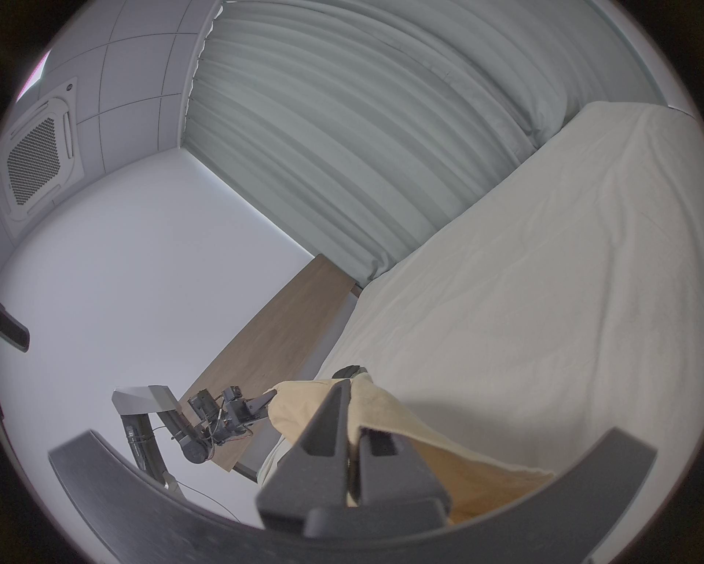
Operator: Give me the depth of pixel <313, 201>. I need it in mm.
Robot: 1296 mm
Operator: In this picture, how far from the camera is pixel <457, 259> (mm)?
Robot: 655 mm
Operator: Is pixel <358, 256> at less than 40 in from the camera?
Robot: no
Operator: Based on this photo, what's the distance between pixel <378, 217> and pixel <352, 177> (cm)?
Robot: 31.1 cm
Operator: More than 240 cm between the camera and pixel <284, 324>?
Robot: no
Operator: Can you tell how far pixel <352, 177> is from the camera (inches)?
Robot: 42.2 in
